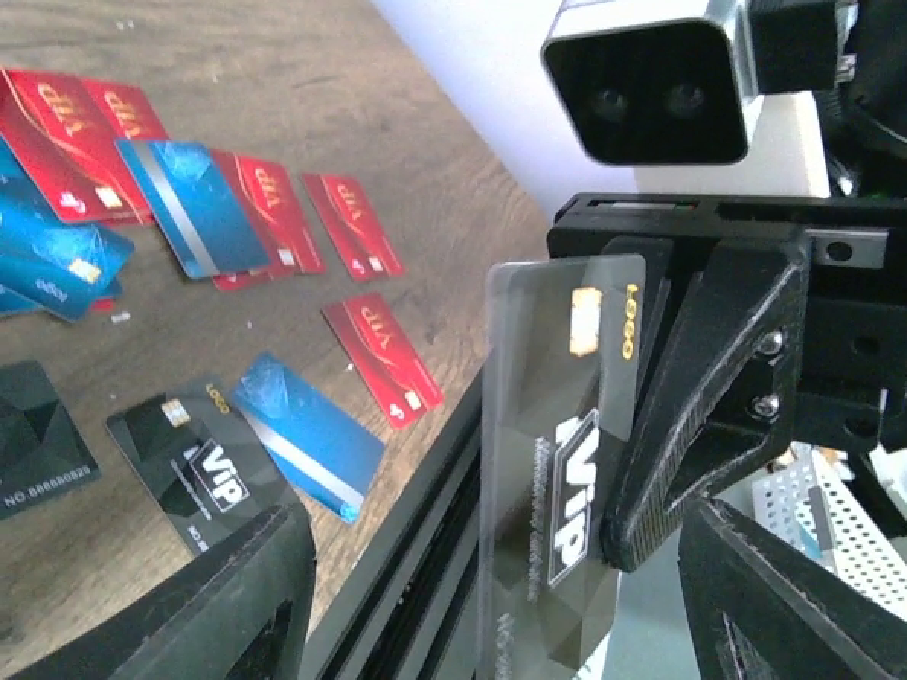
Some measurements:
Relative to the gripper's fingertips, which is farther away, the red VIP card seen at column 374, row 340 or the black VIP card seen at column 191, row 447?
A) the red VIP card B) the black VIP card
A) the red VIP card
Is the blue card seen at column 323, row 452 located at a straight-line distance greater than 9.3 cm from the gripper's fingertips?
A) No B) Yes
B) Yes
